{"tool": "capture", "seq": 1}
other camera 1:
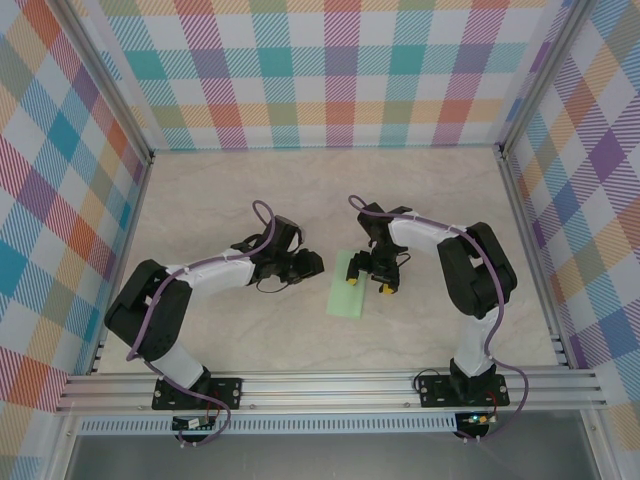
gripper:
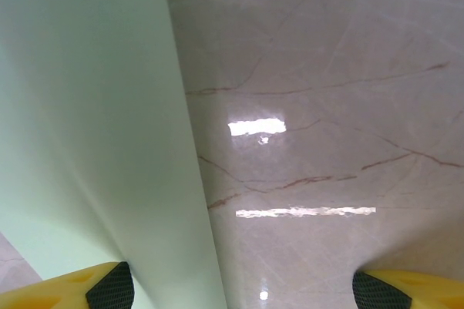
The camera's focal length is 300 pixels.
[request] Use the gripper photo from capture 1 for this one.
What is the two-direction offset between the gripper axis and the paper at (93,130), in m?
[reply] 0.035 m left; 0.049 m up
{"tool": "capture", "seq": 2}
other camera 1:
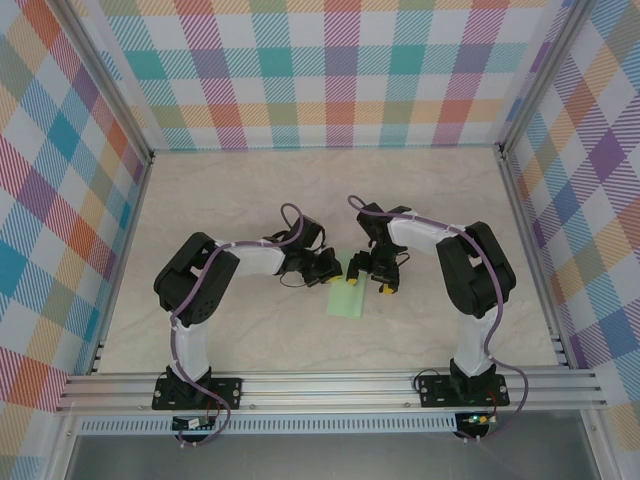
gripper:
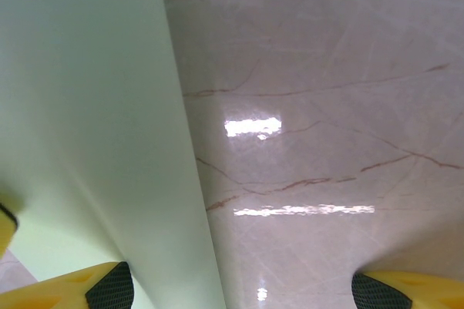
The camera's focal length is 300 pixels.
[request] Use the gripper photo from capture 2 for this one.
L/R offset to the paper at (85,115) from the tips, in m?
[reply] 0.035 m left
